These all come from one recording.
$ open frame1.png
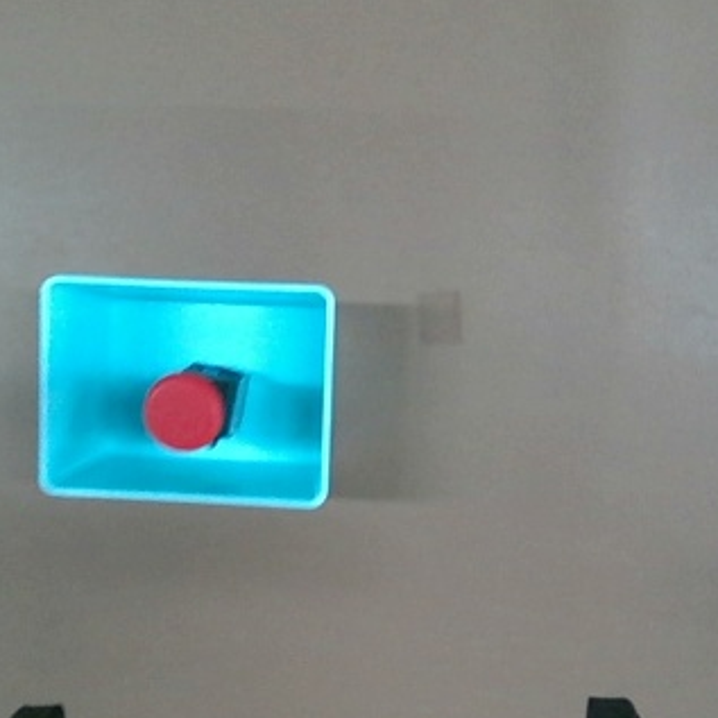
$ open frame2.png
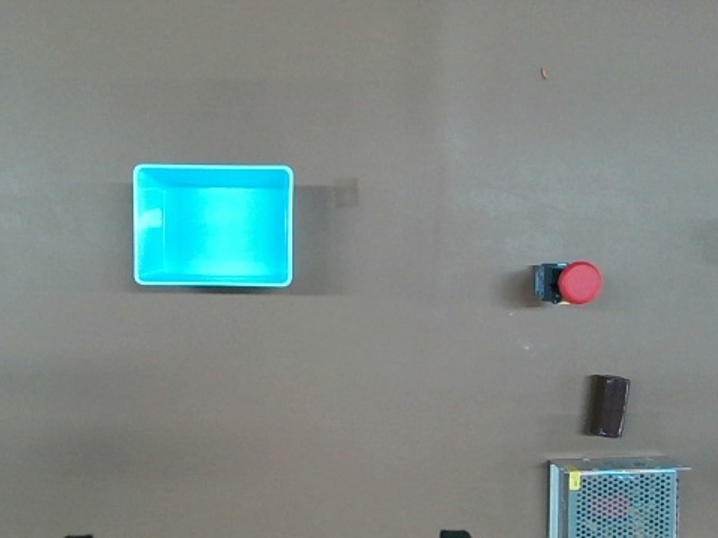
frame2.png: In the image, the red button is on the right.
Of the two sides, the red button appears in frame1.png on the left.
